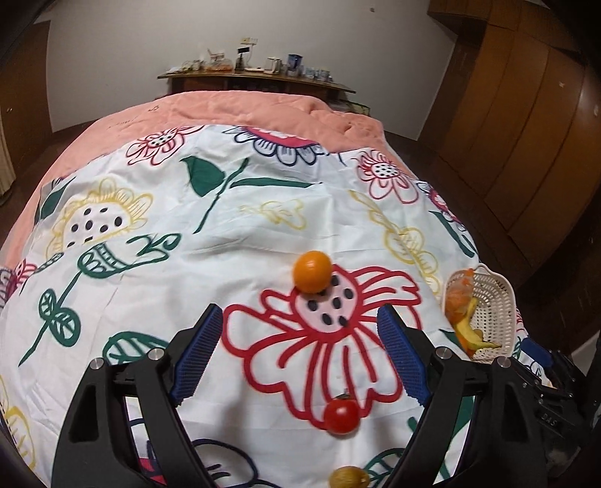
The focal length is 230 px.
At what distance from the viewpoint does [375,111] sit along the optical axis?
265.8 cm

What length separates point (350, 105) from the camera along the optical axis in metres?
2.431

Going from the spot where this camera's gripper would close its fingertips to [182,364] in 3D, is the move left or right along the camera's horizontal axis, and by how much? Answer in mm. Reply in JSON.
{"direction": "left", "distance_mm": 41}

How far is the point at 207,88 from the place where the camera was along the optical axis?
5.760ft

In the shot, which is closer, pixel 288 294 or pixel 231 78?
pixel 288 294

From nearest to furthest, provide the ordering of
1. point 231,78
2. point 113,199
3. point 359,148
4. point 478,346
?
point 478,346, point 113,199, point 359,148, point 231,78

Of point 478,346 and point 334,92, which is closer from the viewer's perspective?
point 478,346

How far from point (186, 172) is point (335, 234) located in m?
0.298

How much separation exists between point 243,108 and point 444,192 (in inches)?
83.02

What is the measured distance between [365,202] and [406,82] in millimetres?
3241

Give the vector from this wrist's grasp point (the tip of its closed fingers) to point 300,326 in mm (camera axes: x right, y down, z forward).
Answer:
(3, 37, 66)

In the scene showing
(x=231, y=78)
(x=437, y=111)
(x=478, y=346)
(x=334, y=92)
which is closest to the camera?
(x=478, y=346)

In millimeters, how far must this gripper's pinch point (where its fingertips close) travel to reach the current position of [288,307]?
81

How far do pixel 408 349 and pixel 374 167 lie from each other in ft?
1.805

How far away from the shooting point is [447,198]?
1.948m

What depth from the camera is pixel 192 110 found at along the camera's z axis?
2.543 feet

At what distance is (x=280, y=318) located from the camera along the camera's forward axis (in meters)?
0.196

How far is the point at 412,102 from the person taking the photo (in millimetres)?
2557

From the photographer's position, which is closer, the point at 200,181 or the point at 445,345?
the point at 445,345

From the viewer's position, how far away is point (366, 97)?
98.05 inches

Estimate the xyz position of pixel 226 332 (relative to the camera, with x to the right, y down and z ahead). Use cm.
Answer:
(-5.6, 6.7, 16.5)

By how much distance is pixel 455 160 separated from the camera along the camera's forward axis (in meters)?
1.775

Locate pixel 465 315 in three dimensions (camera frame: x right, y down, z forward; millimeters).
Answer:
(285, 118, 304)

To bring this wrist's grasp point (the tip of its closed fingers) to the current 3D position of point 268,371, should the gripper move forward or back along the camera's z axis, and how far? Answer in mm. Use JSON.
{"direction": "forward", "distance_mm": 22}

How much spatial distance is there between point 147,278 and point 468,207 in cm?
231.4

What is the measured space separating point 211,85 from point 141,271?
235.3 centimetres

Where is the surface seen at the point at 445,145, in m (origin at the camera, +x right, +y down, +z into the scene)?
(1.525, -1.038, 1.867)
